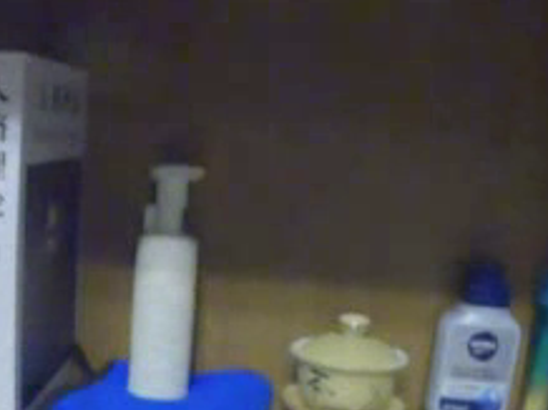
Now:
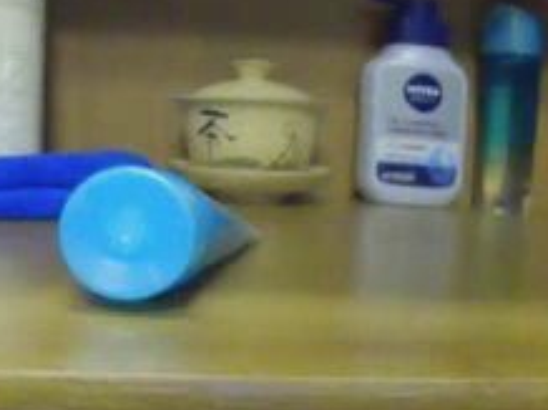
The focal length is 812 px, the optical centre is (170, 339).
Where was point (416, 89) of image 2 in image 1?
[477, 343]
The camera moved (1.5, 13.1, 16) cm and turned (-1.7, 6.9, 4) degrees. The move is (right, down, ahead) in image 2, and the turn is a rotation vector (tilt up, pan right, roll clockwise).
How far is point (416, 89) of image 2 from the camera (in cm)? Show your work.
Same point in image 1: (477, 343)
Lens distortion: too large to triangulate
Estimated depth ≈ 41.9 cm
